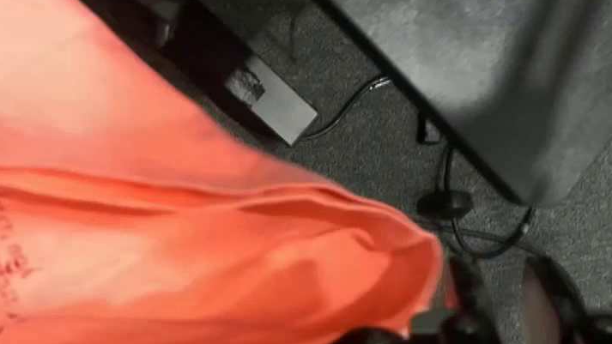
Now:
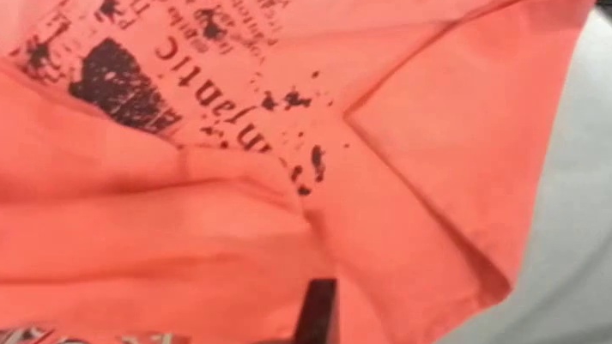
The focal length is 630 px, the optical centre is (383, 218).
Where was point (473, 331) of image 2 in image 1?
out of view
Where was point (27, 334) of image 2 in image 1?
out of view
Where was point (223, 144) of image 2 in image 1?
out of view
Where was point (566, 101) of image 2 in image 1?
out of view
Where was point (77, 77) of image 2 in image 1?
out of view
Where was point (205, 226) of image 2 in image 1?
out of view
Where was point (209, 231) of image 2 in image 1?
out of view
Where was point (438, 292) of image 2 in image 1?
out of view
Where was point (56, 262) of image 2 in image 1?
out of view
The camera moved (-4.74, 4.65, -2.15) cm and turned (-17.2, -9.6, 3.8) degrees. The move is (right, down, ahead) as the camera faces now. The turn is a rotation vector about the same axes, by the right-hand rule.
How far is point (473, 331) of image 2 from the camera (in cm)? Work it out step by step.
Match in image 1: out of view, so can't triangulate
Estimated depth ≈ 36.5 cm
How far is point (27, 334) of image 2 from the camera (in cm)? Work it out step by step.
Match in image 1: out of view, so can't triangulate
Estimated depth ≈ 30.8 cm
